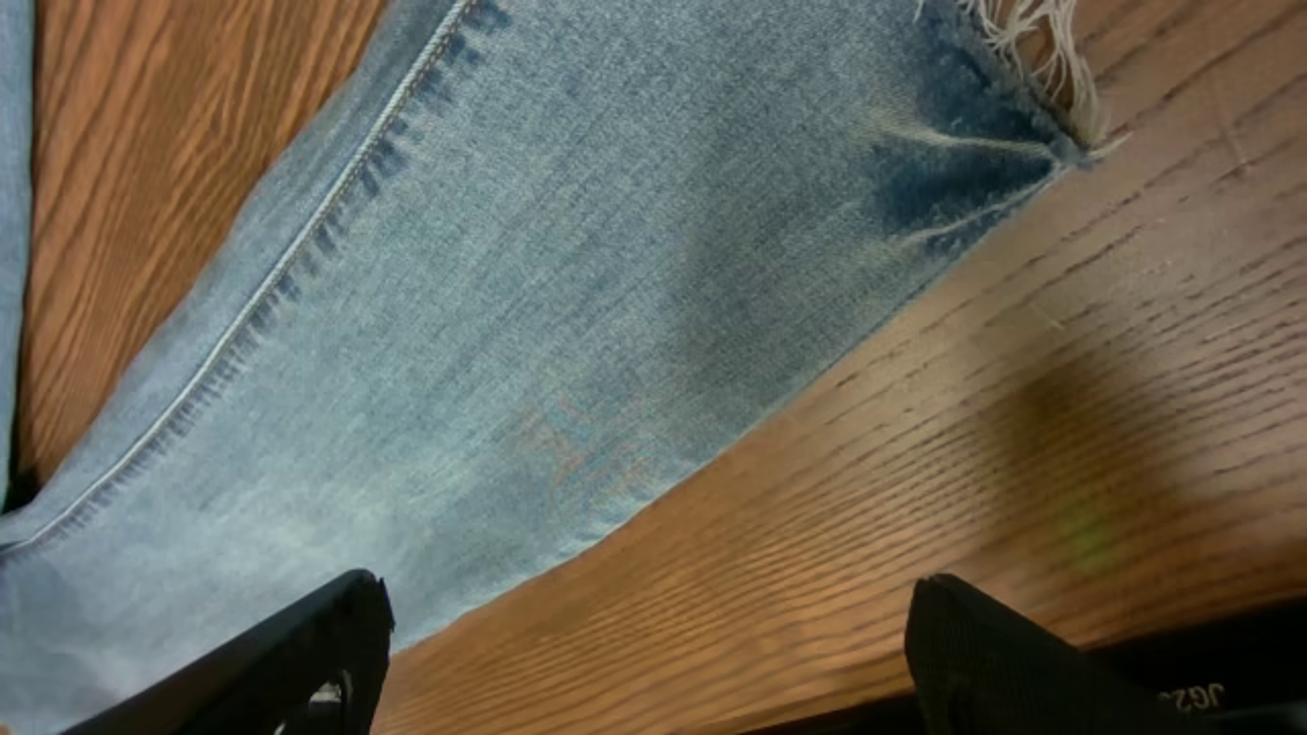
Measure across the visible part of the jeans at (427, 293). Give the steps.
True span ≈ 15.0 cm
Edge pixels: (300, 137), (617, 526)
Span in pixels = √((617 − 300)² + (526 − 137)²) = 502 px
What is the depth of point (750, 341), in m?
0.17
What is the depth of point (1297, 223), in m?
0.13
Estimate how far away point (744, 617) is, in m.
0.24
